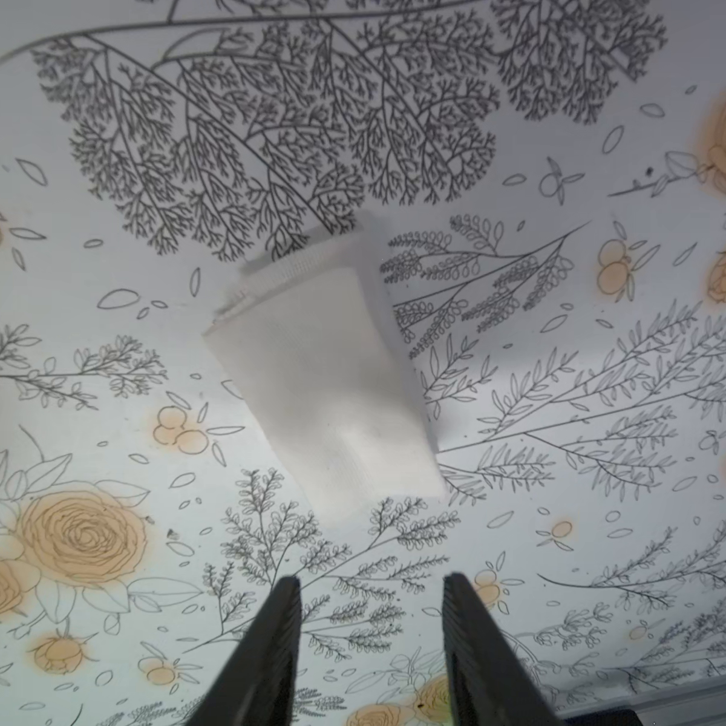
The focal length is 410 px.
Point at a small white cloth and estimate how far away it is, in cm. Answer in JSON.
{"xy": [302, 339], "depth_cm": 12.1}
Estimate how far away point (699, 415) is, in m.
0.16
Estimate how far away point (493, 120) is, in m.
0.11
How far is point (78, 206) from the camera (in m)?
0.10
